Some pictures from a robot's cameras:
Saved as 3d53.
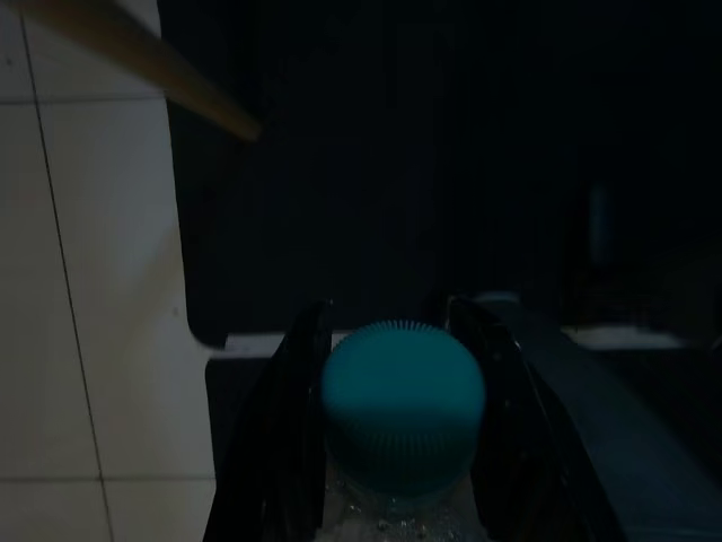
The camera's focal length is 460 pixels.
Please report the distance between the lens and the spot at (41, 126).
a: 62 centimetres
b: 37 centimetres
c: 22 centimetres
a
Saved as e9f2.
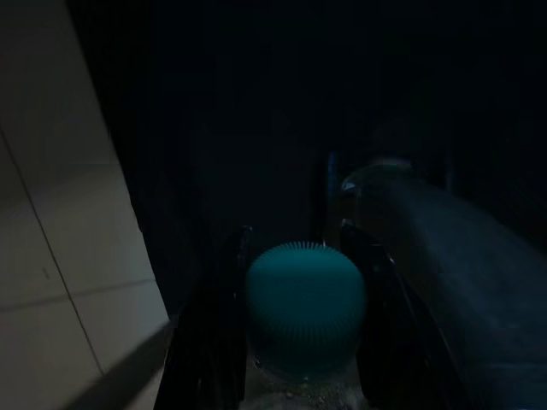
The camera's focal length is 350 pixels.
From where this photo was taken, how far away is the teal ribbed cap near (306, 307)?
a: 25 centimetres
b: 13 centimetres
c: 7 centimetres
c
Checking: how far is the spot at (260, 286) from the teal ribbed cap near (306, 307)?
1 centimetre
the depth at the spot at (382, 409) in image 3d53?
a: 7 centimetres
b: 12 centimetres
a
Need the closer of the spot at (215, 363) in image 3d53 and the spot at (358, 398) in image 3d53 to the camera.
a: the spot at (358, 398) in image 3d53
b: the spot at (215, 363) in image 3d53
a
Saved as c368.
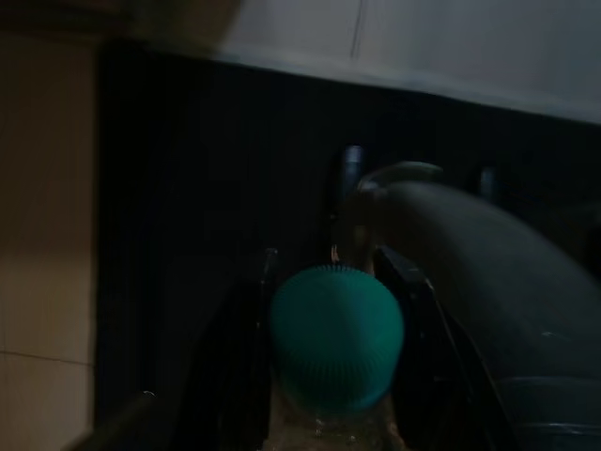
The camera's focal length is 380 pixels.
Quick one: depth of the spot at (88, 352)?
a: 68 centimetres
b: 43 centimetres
a
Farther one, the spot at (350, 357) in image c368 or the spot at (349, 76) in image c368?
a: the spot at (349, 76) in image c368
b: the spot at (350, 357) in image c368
a
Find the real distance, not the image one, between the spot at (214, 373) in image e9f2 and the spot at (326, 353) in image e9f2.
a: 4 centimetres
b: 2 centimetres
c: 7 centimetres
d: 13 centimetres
b
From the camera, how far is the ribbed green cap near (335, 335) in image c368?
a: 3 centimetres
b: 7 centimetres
b
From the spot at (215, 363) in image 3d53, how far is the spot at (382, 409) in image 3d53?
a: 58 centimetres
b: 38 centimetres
a
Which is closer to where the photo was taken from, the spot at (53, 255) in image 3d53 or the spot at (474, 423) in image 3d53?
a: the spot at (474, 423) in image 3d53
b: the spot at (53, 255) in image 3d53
a
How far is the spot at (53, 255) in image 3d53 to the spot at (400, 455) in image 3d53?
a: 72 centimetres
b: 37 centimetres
a
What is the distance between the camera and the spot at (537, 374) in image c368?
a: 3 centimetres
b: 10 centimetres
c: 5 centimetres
b
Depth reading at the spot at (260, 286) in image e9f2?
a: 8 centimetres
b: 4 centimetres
a
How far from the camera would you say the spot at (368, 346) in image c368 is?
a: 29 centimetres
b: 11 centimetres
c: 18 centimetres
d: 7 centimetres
d
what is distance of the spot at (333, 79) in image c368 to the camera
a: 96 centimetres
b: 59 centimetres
b
